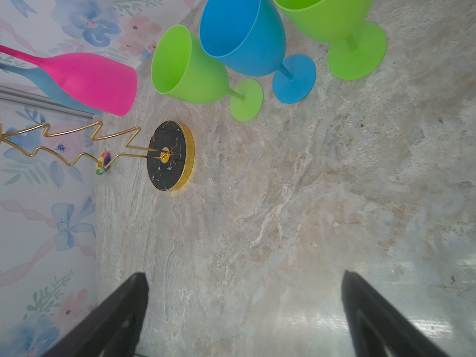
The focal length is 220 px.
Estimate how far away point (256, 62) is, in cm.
24.5
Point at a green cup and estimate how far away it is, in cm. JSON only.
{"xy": [189, 76], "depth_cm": 26.9}
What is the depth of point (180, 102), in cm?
53.5
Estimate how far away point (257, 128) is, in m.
0.395
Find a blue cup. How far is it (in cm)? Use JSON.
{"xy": [233, 5], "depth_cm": 26.0}
